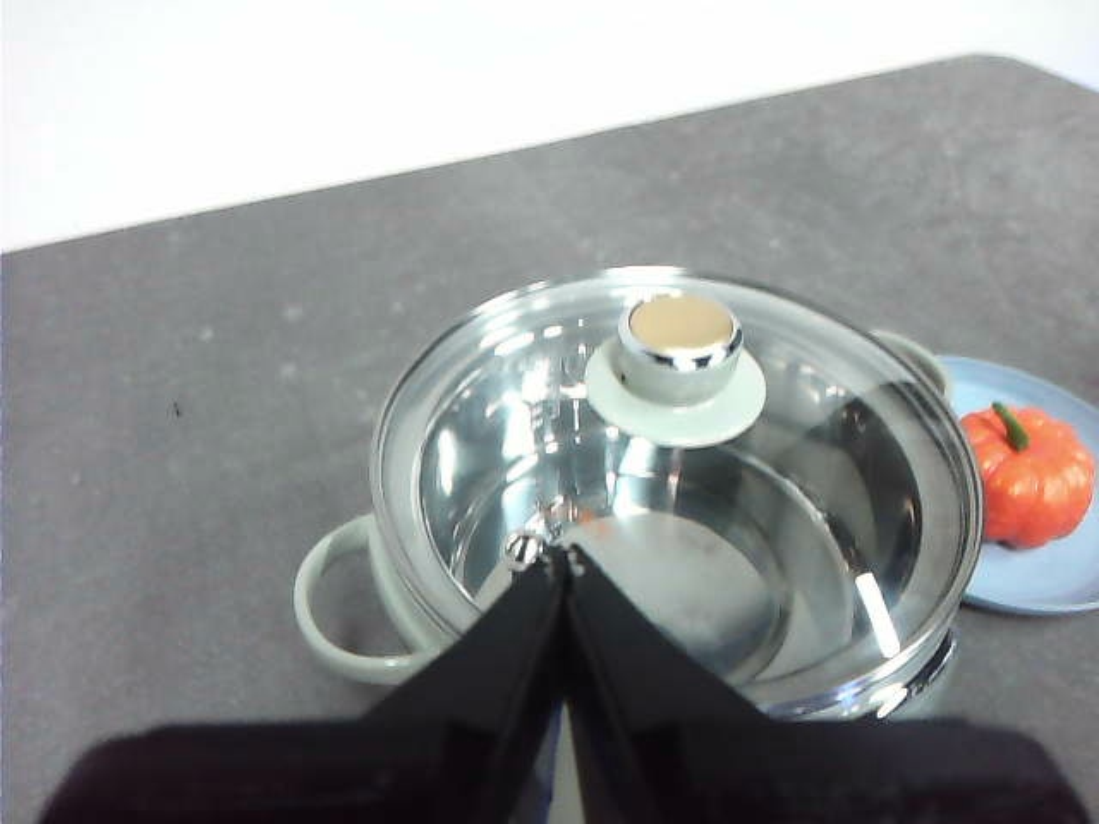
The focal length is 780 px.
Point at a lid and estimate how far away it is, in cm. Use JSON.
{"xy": [783, 579], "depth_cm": 38.9}
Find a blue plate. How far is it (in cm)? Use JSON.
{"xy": [1051, 579], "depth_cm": 42.4}
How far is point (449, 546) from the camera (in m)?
0.335
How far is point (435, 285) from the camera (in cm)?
64.7
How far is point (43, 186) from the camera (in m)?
0.662
